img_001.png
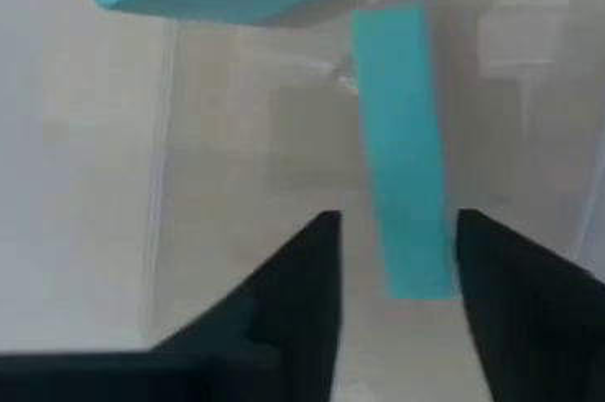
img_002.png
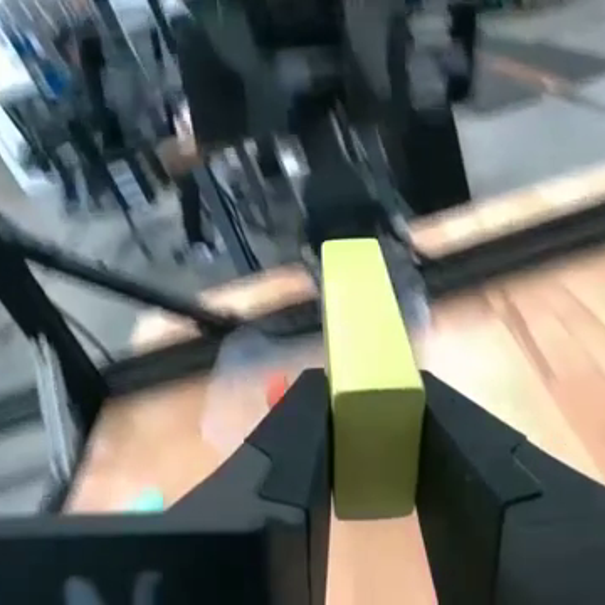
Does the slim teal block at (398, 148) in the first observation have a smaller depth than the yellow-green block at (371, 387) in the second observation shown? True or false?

False

